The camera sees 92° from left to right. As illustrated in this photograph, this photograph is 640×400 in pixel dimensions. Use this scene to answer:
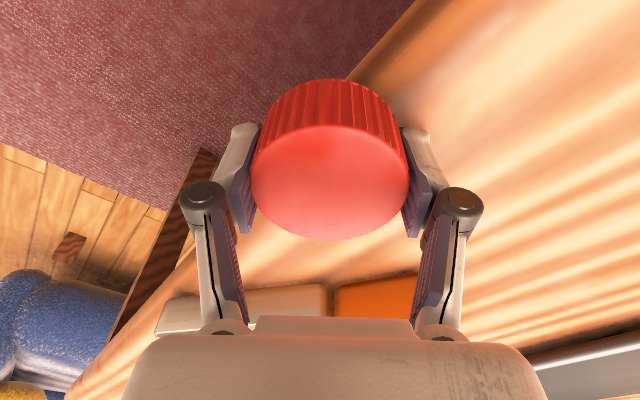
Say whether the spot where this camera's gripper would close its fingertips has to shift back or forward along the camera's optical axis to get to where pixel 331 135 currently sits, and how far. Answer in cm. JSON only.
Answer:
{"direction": "back", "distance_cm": 3.8}

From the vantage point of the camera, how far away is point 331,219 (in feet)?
0.418

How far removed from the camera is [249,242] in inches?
7.93

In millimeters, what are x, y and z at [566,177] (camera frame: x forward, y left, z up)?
(156, -125, 11)

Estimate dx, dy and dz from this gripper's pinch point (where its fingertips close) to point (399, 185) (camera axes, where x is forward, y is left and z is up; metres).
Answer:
(-0.023, -0.025, -0.011)

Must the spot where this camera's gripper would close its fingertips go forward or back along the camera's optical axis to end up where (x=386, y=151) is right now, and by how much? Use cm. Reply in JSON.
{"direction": "back", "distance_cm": 3.4}

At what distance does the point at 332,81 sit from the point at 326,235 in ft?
0.208

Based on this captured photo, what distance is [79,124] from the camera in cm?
105.2

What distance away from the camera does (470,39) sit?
0.111m

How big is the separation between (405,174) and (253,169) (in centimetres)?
5.4

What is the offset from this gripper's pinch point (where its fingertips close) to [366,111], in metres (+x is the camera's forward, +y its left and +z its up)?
(-0.028, -0.012, 0.014)

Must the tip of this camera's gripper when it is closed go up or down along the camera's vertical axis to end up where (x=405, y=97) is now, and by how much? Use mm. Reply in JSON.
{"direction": "up", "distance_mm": 26}

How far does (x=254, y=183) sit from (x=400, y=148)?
2.15 inches

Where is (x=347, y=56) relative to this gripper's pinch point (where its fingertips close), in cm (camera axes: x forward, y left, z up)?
(74.3, -7.4, 39.4)

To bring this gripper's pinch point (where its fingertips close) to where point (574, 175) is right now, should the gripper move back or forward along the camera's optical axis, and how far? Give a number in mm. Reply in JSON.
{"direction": "forward", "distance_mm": 19}

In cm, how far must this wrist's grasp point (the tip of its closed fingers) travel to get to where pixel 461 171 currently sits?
6.9

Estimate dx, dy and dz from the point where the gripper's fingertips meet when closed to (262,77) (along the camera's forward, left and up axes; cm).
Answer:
(79.1, 17.7, 35.3)

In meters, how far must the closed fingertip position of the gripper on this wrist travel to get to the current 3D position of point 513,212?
0.116

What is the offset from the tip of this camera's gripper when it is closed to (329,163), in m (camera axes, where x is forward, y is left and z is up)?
(-0.030, 0.001, -0.004)

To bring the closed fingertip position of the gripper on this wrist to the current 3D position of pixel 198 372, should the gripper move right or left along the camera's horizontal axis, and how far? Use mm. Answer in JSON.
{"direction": "left", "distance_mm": 24}
